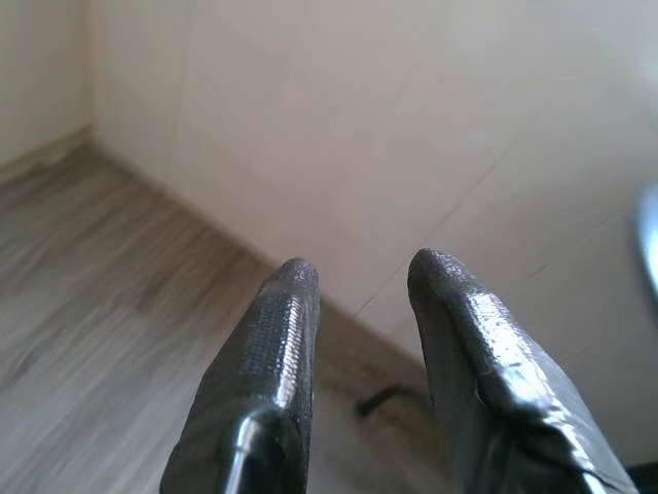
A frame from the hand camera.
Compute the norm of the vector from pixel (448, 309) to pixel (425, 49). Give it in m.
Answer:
The estimated distance from pixel (425, 49) to pixel (448, 309) is 0.680 m.
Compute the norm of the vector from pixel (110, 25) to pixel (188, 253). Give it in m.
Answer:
The estimated distance from pixel (188, 253) to pixel (110, 25) is 0.507 m.
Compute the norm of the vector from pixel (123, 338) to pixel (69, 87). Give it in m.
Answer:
The estimated distance from pixel (69, 87) to pixel (123, 338) is 0.543 m.
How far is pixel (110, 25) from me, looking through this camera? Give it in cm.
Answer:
The estimated depth of pixel (110, 25) from the camera is 85.8 cm.
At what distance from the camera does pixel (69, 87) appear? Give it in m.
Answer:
Pixel (69, 87) sits 0.887 m from the camera.
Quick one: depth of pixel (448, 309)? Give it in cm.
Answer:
Pixel (448, 309) lies at roughly 7.3 cm from the camera.
